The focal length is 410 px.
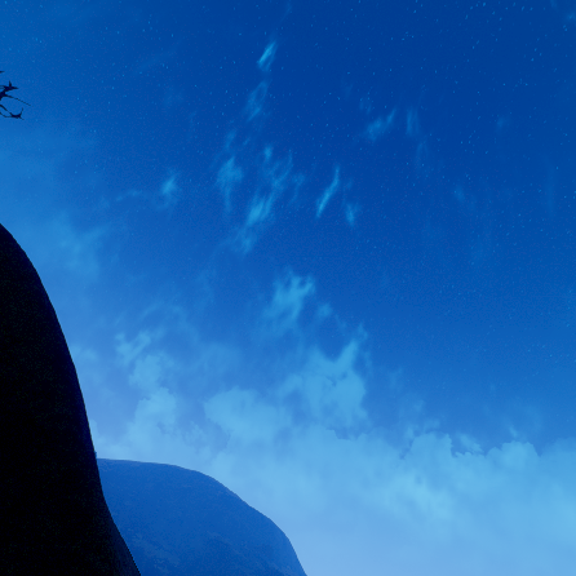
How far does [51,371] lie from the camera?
10677 mm

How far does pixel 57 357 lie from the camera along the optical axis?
1115cm

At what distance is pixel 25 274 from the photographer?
11951 millimetres

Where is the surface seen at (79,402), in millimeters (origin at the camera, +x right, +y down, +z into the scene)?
(-5668, 3217, 10761)

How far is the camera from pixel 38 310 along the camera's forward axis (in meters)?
11.6

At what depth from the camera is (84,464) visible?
30.4 feet

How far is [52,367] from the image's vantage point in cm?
1079

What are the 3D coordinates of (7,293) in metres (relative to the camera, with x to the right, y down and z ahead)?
(-7.59, 0.28, 10.99)

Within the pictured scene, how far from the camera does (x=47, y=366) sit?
35.1 feet

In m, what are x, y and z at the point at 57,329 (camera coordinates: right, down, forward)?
(-6.81, 1.37, 11.94)

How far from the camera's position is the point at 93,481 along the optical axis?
368 inches

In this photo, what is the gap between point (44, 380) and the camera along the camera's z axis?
1030cm
